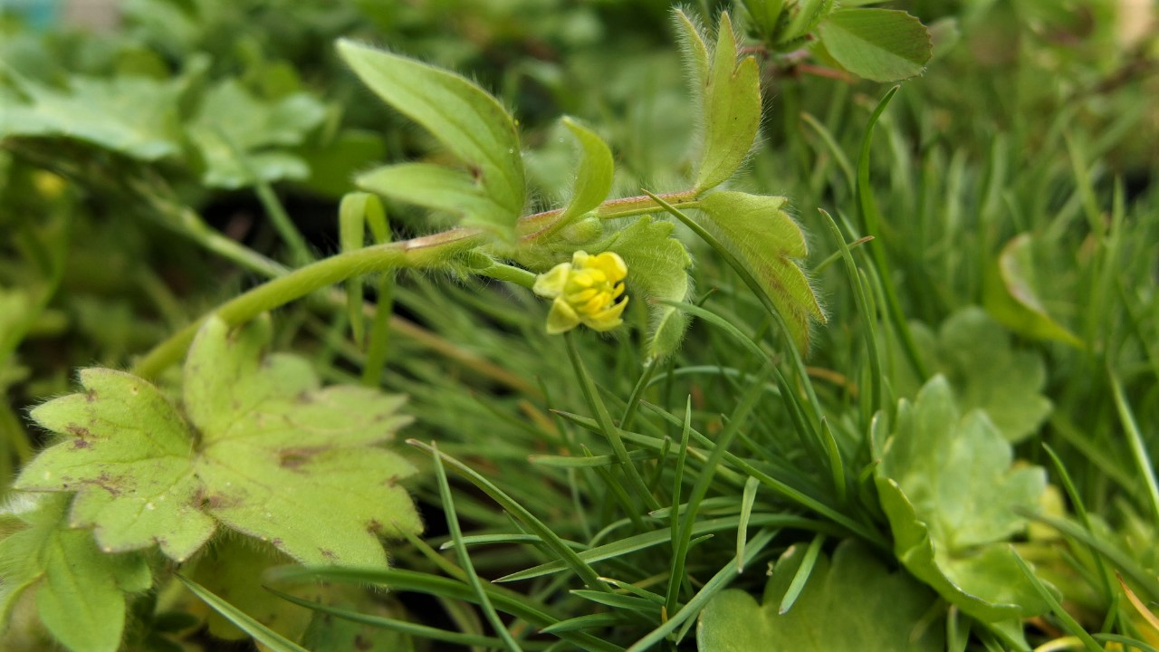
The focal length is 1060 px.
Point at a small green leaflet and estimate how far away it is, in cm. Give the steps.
Position in the image: (231, 456)
Edges: (33, 459), (412, 470)
Size in pixels = sqrt((412 - 33)^2 + (470 - 459)^2) = 379 px
Real size: about 2.8 cm
Depth = focal length * real size / size in pixels = 1060 * 2.8 / 379 = 7.8 cm
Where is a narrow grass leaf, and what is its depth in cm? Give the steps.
Position in the image: (404, 626)
Edges: (267, 589), (542, 648)
Size in pixels = sqrt((542 - 267)^2 + (648 - 589)^2) = 281 px
Real size: about 1.8 cm
Depth = focal length * real size / size in pixels = 1060 * 1.8 / 281 = 6.8 cm
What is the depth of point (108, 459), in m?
0.07
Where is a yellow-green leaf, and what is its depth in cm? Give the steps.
Position in the image: (768, 253)
Edges: (725, 190), (808, 348)
Size in pixels = sqrt((808 - 725)^2 + (348 - 190)^2) = 178 px
Real size: about 1.2 cm
Depth = focal length * real size / size in pixels = 1060 * 1.2 / 178 = 7.1 cm
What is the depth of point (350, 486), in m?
0.08
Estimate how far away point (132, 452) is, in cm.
7.5
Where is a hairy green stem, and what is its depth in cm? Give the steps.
Position in the image: (359, 264)
Edges: (137, 362), (694, 195)
Size in pixels = sqrt((694 - 137)^2 + (362 - 195)^2) = 581 px
Real size: about 4.2 cm
Depth = focal length * real size / size in pixels = 1060 * 4.2 / 581 = 7.7 cm
